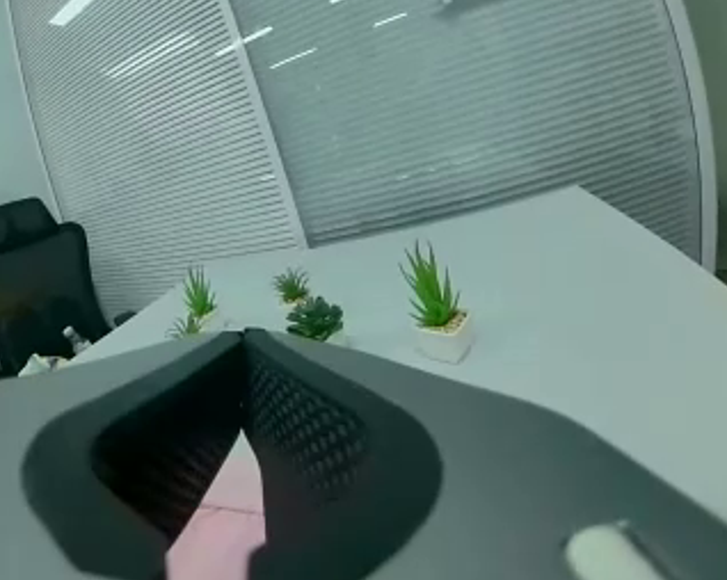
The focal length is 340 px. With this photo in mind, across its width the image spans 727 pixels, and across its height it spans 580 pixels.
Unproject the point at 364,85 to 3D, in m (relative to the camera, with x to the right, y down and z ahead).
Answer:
(0.028, -0.488, 0.760)

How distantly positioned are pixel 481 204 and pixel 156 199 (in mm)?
992

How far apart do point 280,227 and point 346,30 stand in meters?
0.570

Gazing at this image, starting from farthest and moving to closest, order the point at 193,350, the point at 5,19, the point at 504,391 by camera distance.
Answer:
the point at 5,19 → the point at 504,391 → the point at 193,350

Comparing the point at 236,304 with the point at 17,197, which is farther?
the point at 17,197

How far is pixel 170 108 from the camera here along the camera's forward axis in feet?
2.721

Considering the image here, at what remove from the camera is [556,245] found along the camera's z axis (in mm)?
570

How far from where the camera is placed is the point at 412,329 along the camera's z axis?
0.494m

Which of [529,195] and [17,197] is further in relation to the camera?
[17,197]

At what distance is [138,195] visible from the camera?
995 mm

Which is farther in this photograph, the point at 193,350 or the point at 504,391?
the point at 504,391

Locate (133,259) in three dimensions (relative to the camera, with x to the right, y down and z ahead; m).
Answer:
(-0.853, -0.069, 1.131)

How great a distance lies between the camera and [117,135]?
89.5 cm

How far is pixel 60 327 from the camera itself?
3.317ft

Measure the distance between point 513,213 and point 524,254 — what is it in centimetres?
19.1

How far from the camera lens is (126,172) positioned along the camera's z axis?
3.144 feet

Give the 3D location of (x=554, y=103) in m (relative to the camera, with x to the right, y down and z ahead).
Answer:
(0.477, -0.390, 0.739)

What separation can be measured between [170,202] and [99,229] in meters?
0.429

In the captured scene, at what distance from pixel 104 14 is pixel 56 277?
1018 mm

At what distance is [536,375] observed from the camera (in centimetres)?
36.4

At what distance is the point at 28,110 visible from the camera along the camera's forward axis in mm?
880

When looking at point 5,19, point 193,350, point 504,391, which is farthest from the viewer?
point 5,19

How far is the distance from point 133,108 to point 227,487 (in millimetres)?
1115
